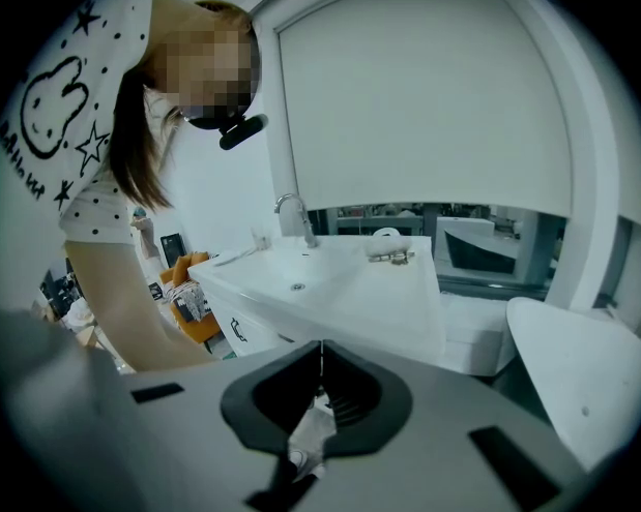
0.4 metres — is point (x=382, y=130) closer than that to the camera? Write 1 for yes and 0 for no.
0
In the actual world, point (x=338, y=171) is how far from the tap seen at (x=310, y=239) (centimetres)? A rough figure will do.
about 42 centimetres
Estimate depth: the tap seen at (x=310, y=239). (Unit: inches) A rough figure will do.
about 27 inches
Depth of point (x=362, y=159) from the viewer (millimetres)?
about 698 millimetres
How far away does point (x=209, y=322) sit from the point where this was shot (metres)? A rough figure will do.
about 0.98 metres
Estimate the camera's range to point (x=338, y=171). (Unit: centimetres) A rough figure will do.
about 79 centimetres
